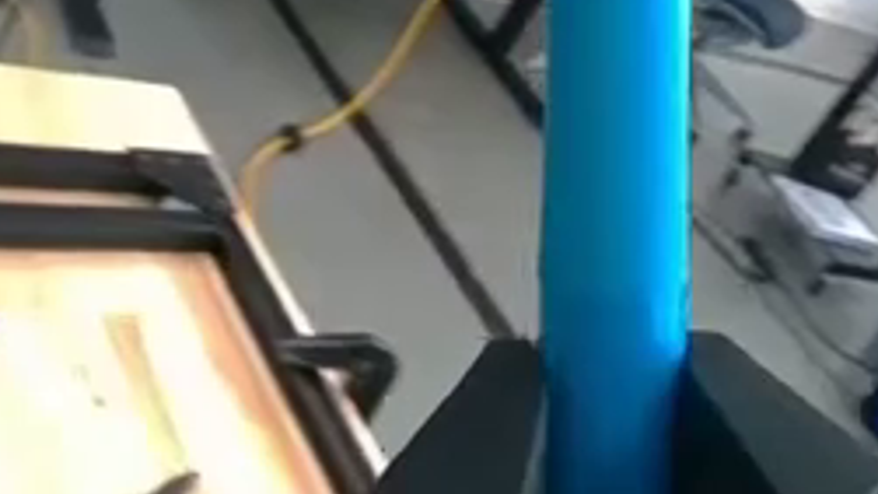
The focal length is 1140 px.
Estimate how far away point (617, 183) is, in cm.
9.6
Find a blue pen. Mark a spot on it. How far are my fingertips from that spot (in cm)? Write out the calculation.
Where the fingertips would meet: at (598, 381), depth ≈ 10.9 cm
Blue pen: at (613, 225), depth ≈ 9.7 cm
Ahead = object depth - fingertip depth = 9.7 - 10.9 = -1.2 cm
Right of the fingertips ≈ 0.0 cm
Down from the fingertips ≈ -1.5 cm
Straight-line distance = √(ahead² + right² + down²) = √((-1.2)² + 0.0² + (-1.5)²) = 1.9 cm
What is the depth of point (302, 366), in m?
0.677
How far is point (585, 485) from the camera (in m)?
0.097
